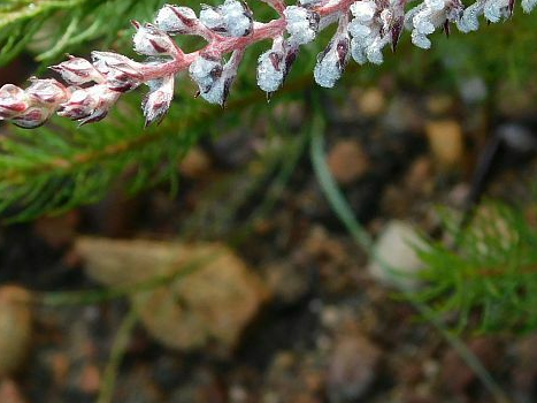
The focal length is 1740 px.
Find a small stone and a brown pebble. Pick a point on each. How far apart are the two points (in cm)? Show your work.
Small stone: at (178, 288), depth: about 41.0 cm
Brown pebble: at (5, 333), depth: about 41.2 cm
Gap across the image: about 4.3 cm
Depth gap = 41.2 - 41.0 = 0.2 cm
Distance = sqrt(gap across the image^2 + depth gap^2) = sqrt(4.3^2 + 0.2^2) = 4.3 cm
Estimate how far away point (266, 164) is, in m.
0.428
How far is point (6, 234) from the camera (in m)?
0.426
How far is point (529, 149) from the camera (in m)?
0.415
